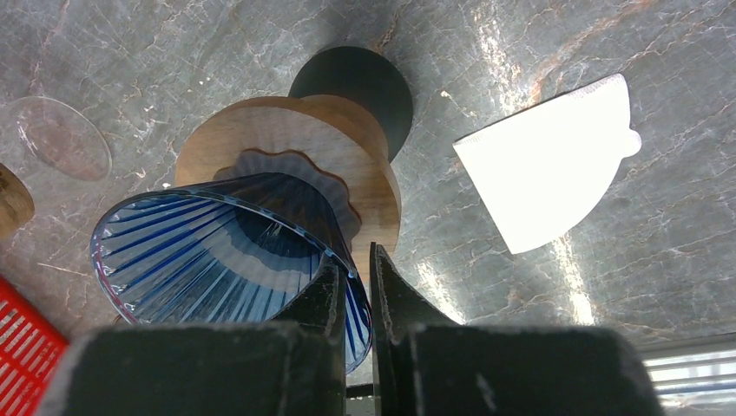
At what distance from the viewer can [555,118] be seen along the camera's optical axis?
0.26m

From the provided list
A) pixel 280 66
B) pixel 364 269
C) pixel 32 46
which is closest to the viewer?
pixel 364 269

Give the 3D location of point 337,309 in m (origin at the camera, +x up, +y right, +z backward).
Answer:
(-0.023, -0.007, -0.083)

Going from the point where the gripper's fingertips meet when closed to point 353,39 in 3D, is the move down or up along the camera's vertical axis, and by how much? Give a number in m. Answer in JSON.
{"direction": "up", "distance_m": 0.132}

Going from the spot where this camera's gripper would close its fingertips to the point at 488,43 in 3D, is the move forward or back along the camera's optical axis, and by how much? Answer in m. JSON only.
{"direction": "forward", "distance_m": 0.091}

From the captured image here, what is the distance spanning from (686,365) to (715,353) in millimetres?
29

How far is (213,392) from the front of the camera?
3.1 centimetres

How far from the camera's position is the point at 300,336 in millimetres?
35

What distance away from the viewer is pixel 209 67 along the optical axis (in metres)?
0.28

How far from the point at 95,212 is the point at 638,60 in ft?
1.61

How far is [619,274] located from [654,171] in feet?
0.35

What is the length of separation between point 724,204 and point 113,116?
1.615 ft

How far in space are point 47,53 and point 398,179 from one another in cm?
29.5

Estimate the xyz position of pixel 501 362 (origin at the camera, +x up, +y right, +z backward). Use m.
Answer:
(-0.013, 0.012, -0.032)

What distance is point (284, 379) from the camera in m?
0.03

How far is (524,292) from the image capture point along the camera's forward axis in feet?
1.19

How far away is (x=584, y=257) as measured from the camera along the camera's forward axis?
1.074 ft

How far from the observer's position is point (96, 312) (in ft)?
1.65

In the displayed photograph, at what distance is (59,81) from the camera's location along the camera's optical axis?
0.30 metres

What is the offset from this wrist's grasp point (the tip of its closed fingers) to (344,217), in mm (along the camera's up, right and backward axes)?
(14, -7, -6)

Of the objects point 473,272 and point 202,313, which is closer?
point 202,313

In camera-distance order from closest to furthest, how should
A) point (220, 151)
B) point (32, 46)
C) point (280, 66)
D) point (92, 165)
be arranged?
point (220, 151) < point (280, 66) < point (32, 46) < point (92, 165)

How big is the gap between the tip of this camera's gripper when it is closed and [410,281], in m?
0.24

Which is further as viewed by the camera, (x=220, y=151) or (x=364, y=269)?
(x=220, y=151)

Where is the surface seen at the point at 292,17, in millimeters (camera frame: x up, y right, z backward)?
(128, -50, -249)

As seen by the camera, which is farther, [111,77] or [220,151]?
[111,77]

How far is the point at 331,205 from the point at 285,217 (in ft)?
0.14
